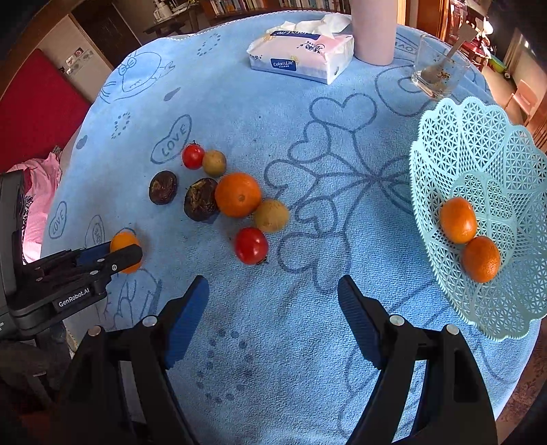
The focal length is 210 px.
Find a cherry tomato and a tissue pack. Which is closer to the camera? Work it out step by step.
Cherry tomato: at (251, 243), depth: about 15.6 cm
Tissue pack: at (310, 56), depth: about 18.0 cm
Comparison: 15.6 < 18.0
Closer to the camera: cherry tomato
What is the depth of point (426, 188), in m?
0.135
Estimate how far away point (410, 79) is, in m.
0.185
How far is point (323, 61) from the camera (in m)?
0.177
